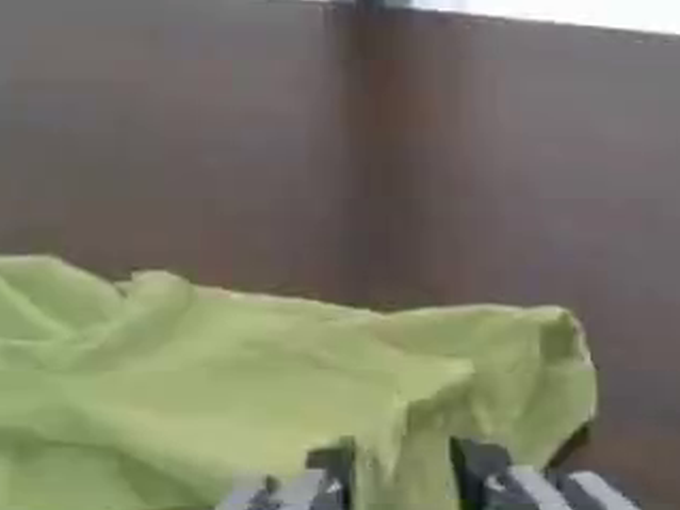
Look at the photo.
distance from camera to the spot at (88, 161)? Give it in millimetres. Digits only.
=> 468
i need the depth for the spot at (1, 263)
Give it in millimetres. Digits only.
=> 359
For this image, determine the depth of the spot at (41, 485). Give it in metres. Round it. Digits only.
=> 0.26
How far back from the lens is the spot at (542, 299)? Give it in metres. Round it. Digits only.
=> 0.34
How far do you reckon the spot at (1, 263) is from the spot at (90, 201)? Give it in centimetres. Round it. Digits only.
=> 8
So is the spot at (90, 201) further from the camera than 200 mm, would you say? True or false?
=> true
